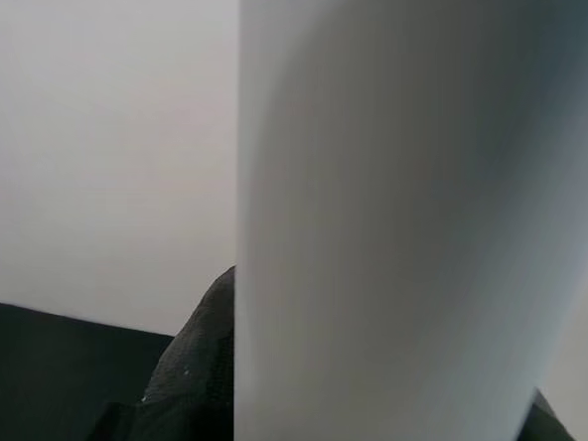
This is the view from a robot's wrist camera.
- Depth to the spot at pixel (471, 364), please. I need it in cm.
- 6.9 centimetres
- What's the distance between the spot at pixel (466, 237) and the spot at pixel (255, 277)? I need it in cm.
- 3.9 centimetres
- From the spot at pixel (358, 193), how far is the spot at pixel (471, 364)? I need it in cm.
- 3.5 centimetres
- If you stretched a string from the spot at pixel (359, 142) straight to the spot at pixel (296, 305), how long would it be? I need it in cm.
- 3.0 centimetres
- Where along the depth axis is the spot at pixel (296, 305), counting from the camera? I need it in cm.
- 7.2 centimetres
